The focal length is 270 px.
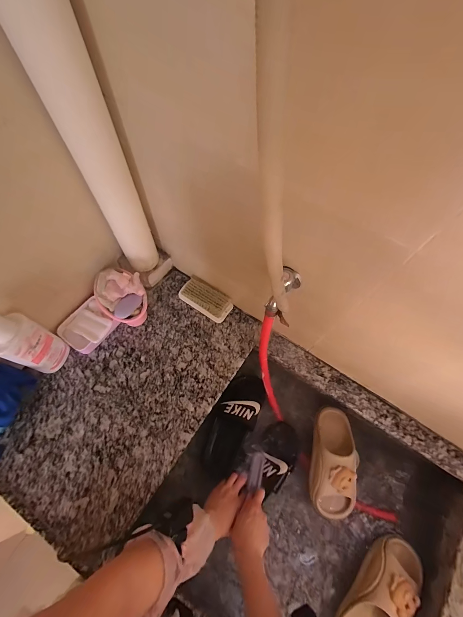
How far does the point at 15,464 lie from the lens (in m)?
0.531

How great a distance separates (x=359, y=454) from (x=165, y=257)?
0.727 m

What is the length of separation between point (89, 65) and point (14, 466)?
0.697 meters

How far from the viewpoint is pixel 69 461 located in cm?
54.0

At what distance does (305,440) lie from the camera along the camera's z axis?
71.8 centimetres

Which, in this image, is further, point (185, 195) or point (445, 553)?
point (445, 553)

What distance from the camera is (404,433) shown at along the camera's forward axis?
1.959 ft

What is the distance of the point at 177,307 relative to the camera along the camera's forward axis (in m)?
0.699

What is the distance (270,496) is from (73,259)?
0.718m

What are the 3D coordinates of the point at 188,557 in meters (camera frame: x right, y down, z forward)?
(-0.066, 0.382, 0.404)

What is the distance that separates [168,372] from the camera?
627 mm

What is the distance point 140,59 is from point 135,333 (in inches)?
19.86

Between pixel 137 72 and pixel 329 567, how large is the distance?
100.7cm

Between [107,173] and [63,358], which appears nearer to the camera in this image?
[107,173]

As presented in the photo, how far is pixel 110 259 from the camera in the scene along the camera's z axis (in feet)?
2.179

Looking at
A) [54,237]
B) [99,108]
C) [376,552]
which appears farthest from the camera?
[376,552]

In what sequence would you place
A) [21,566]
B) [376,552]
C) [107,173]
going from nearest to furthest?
1. [107,173]
2. [376,552]
3. [21,566]

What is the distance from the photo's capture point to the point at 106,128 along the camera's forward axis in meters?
0.409

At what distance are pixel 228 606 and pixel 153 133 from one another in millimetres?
934

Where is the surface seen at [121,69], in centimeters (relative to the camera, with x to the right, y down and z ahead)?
(-14.2, -30.7, 35.4)

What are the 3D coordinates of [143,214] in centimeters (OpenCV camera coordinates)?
(-18.3, -19.4, 56.5)

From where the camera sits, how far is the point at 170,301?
70.5cm

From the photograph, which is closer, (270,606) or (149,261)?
(270,606)
